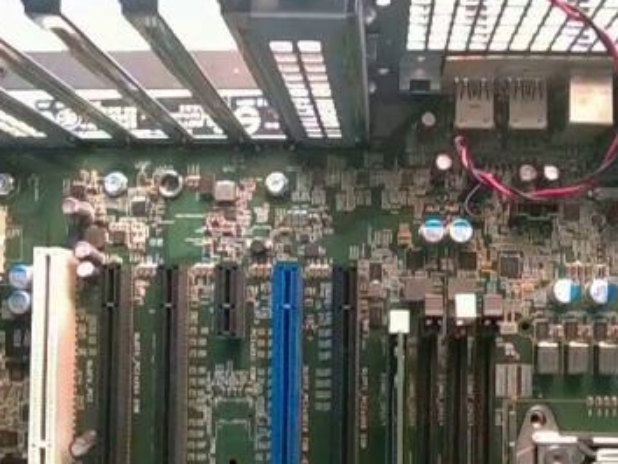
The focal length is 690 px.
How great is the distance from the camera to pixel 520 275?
23.9 cm

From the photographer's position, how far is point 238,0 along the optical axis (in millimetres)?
146

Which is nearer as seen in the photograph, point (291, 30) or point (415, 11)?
point (291, 30)

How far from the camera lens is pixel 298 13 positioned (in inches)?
5.72

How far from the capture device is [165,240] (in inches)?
10.03

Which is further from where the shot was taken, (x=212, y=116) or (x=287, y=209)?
(x=287, y=209)

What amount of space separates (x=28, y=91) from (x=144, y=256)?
0.071 metres

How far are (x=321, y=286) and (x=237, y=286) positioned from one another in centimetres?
3.0

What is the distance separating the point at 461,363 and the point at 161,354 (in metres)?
0.104

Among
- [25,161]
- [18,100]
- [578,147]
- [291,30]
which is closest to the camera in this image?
[291,30]

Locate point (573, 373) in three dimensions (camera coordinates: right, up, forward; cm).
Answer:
(9.2, -4.9, 22.9)

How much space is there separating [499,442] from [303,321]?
0.266ft

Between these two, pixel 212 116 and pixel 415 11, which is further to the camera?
pixel 212 116

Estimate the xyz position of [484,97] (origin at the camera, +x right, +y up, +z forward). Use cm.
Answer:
(5.9, 4.5, 23.2)

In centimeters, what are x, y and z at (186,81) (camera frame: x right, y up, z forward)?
(-3.2, 4.0, 19.0)

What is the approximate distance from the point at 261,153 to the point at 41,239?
8.6 centimetres

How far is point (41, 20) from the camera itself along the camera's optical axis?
0.155 metres

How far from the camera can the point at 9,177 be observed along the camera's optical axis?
0.263m

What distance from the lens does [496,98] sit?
0.785 ft

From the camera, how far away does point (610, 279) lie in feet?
0.772

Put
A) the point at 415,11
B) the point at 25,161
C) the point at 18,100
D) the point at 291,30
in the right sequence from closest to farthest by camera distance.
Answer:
the point at 291,30 < the point at 415,11 < the point at 18,100 < the point at 25,161

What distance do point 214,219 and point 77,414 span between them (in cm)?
8.5

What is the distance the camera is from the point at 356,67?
175 millimetres
